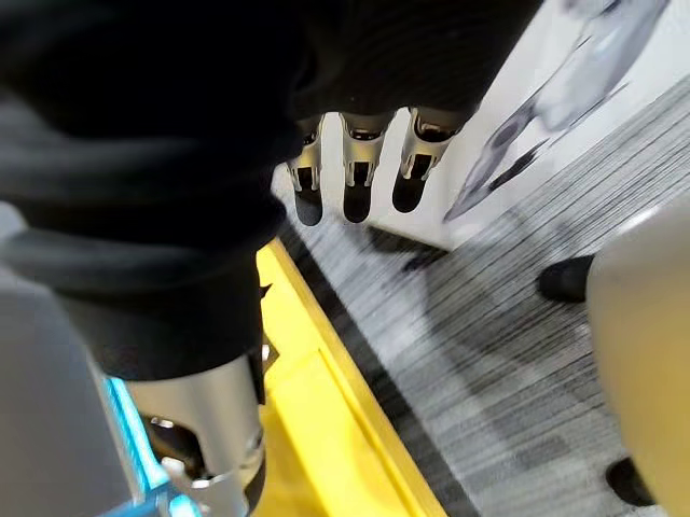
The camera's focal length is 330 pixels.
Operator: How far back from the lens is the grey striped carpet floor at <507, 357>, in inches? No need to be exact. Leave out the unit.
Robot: 21
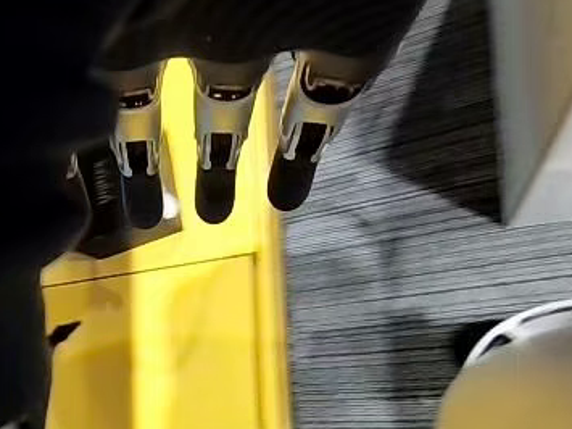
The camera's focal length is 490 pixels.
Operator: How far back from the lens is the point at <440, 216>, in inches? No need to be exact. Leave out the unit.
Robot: 23
